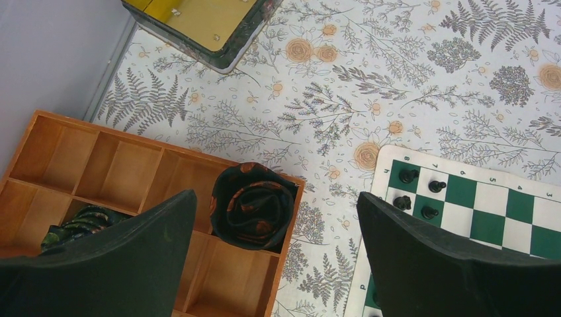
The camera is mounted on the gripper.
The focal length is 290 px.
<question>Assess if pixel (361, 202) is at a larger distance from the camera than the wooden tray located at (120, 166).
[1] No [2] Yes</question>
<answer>1</answer>
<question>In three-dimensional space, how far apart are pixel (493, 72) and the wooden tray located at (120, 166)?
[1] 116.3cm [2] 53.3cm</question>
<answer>2</answer>
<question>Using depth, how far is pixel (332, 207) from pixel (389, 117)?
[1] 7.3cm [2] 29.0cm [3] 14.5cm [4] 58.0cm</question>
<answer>3</answer>
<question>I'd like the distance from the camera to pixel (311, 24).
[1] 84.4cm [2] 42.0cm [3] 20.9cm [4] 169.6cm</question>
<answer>2</answer>
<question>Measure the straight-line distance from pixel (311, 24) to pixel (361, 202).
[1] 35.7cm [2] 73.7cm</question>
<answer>1</answer>
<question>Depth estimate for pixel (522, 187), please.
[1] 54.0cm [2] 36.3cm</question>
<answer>2</answer>
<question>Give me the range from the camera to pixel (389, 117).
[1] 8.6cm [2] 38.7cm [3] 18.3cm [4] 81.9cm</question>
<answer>2</answer>
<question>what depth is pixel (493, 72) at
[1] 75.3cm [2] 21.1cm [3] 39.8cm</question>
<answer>3</answer>
